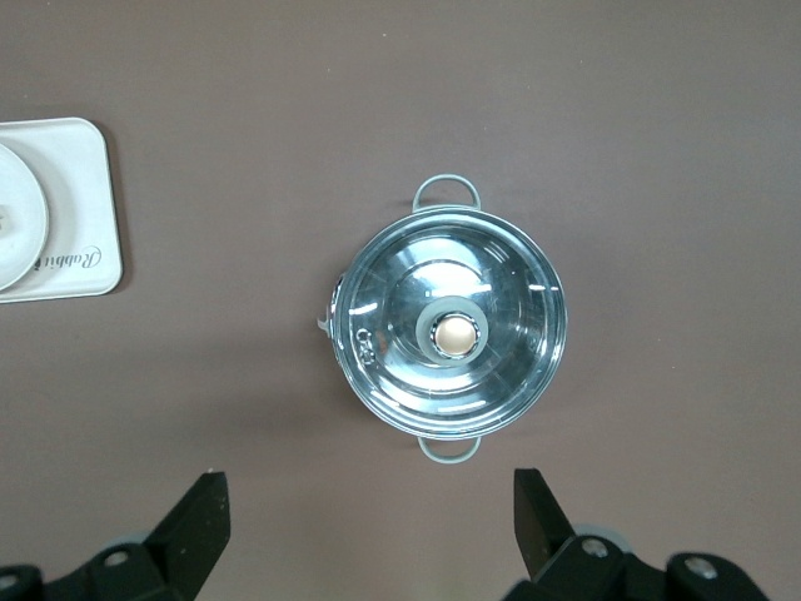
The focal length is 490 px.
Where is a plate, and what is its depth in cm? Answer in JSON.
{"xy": [23, 205], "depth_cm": 60.6}
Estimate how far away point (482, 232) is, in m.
0.504
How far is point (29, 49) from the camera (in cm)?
59.1
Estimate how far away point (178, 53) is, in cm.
59.3
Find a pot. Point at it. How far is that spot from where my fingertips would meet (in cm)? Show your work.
Where the fingertips would meet: at (371, 478), depth ≈ 16.4 cm
Pot: at (446, 319), depth ≈ 44.8 cm
Forward = object depth - fingertip depth = 44.8 - 16.4 = 28.4 cm
Right of the fingertips ≈ 5.0 cm
Down from the fingertips ≈ -4.4 cm
Straight-line distance = √(forward² + right² + down²) = √(28.4² + 5.0² + (-4.4)²) = 29.2 cm
